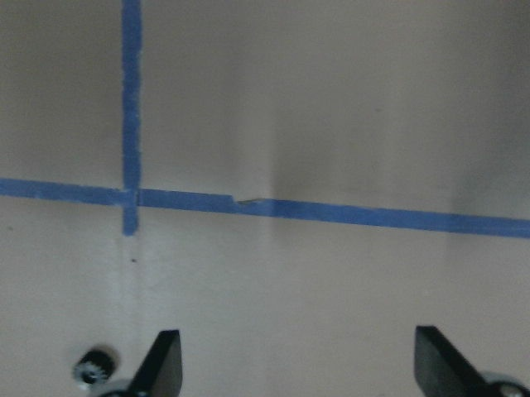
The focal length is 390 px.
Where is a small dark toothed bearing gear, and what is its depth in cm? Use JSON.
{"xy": [94, 368], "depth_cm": 22.5}
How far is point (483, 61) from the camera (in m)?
0.181
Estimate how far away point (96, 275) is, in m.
0.221
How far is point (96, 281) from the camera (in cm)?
22.2
